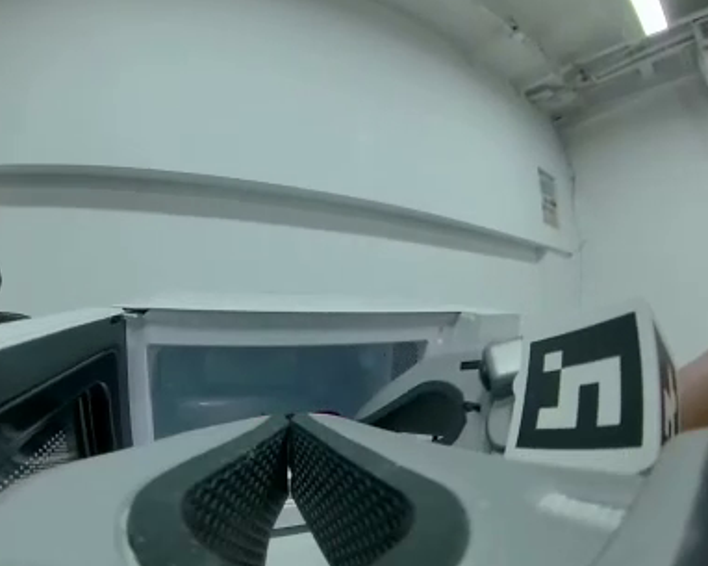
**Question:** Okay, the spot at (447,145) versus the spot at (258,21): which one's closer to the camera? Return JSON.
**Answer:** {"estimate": "spot at (258,21)"}

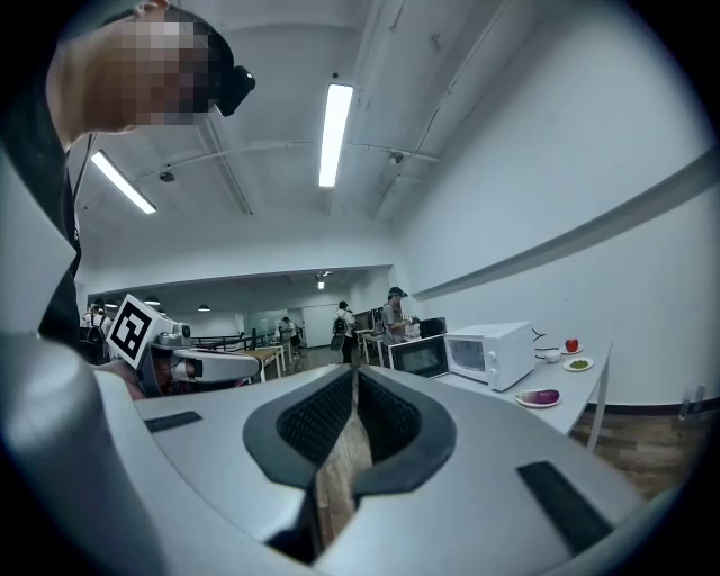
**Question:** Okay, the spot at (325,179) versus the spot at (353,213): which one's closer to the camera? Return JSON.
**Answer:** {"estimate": "spot at (325,179)"}

